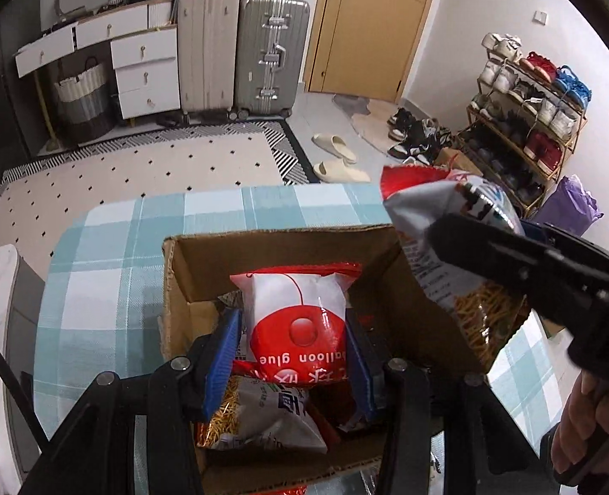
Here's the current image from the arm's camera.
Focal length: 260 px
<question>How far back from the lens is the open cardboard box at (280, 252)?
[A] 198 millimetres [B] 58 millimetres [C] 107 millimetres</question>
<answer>[A]</answer>
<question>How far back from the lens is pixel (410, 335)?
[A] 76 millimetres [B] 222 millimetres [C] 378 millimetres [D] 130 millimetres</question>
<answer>[B]</answer>
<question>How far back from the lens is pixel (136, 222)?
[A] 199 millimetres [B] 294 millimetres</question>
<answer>[B]</answer>
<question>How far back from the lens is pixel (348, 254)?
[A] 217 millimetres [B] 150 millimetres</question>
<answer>[A]</answer>
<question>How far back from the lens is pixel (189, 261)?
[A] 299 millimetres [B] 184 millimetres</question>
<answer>[B]</answer>
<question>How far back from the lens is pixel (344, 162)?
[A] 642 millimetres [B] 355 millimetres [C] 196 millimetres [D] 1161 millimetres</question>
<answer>[D]</answer>
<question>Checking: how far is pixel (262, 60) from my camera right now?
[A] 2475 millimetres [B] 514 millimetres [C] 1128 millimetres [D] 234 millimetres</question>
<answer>[C]</answer>
